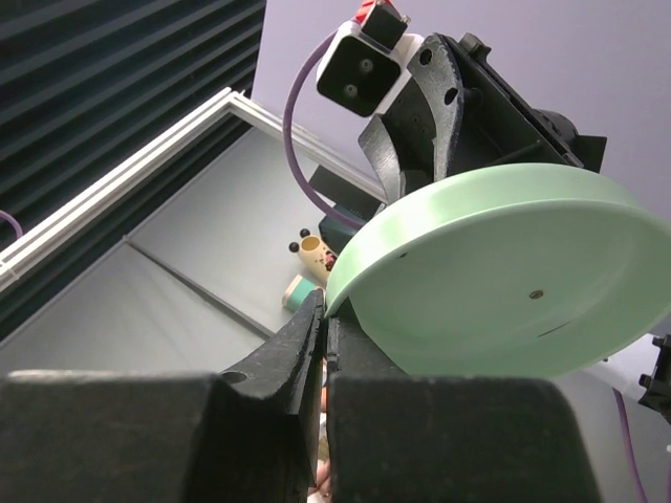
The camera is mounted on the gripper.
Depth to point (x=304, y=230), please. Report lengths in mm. 2952 millimetres
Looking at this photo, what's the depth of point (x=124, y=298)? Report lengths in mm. 2759 millimetres
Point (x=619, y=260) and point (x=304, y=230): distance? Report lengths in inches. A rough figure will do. 112 inches
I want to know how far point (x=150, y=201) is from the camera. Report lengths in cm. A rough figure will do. 308 centimetres
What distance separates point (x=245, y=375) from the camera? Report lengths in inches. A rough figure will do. 3 inches
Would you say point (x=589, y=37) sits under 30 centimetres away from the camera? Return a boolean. false
